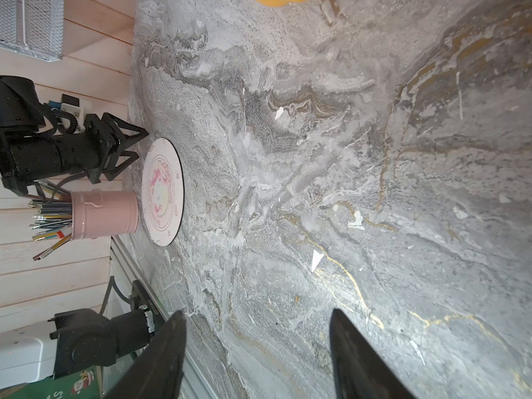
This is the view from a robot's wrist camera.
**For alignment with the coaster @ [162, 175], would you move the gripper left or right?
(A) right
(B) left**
B

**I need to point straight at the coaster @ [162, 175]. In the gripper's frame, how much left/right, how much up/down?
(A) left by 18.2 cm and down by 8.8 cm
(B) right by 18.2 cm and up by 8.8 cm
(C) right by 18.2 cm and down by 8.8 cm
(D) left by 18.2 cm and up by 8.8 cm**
A

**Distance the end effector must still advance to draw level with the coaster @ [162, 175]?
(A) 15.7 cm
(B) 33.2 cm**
B

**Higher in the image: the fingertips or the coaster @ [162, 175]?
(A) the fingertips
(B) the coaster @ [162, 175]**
B

